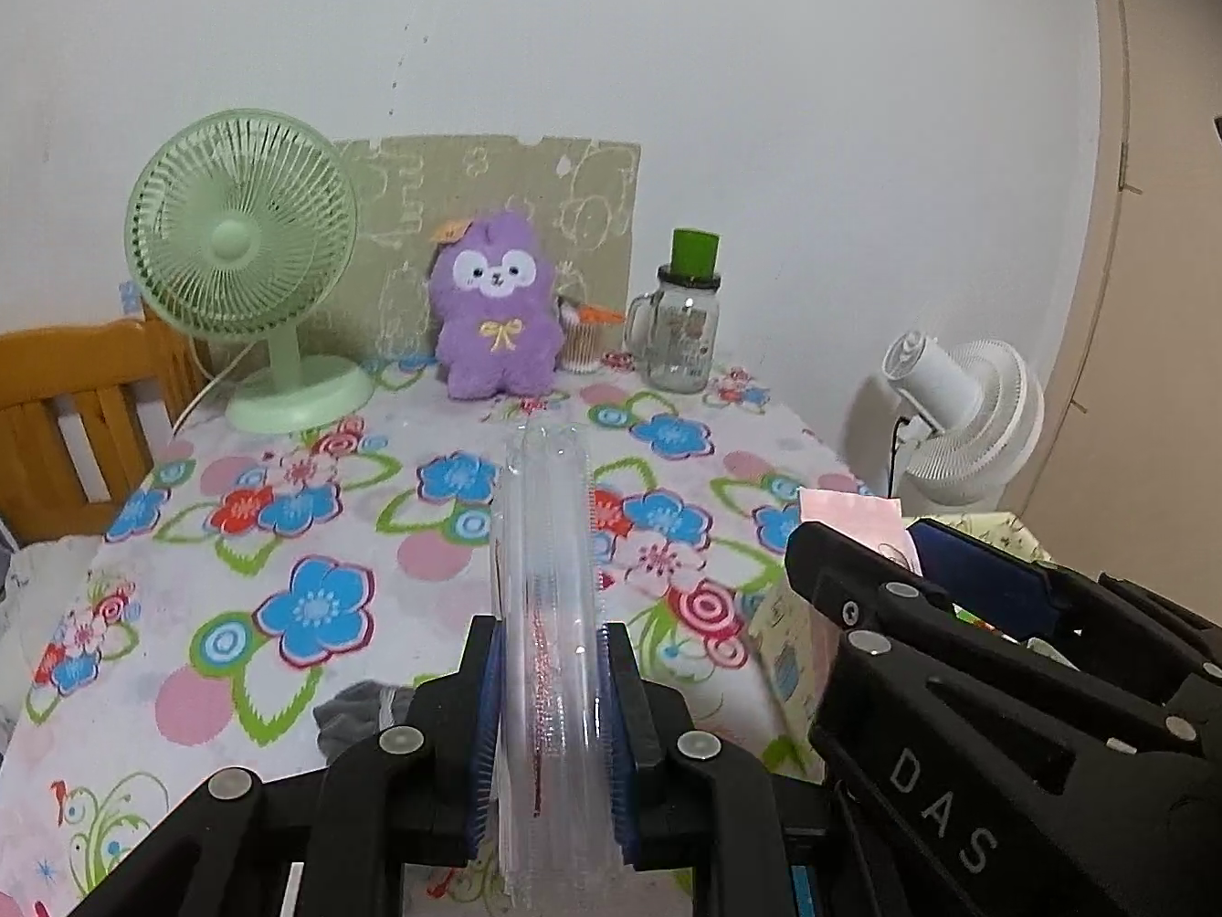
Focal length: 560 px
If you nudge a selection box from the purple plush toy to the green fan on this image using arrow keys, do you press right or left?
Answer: left
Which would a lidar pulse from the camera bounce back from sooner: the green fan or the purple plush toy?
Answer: the green fan
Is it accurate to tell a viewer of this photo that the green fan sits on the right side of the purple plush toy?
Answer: no
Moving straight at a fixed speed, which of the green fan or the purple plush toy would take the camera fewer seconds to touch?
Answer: the green fan
